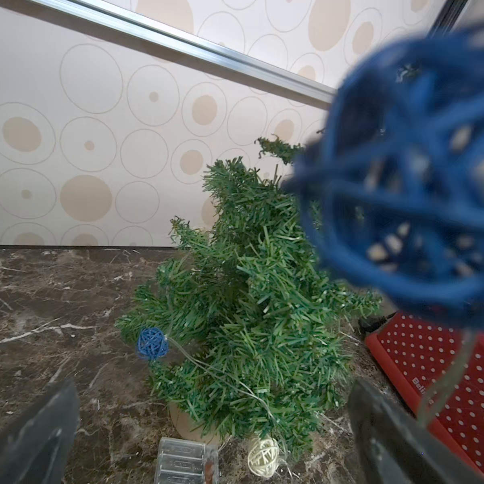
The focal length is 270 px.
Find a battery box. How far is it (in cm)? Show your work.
Position in the image: (184, 459)
Opposite edges: (157, 460), (218, 460)
Size in the image = 218 − 157 = 61 px
Physical size ≈ 7.9 cm
Depth = focal length × physical size ÷ size in the image = 270 × 7.9 ÷ 61 = 35.0 cm
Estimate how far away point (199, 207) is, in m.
0.729
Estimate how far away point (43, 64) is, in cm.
44.8
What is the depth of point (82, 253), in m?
0.599
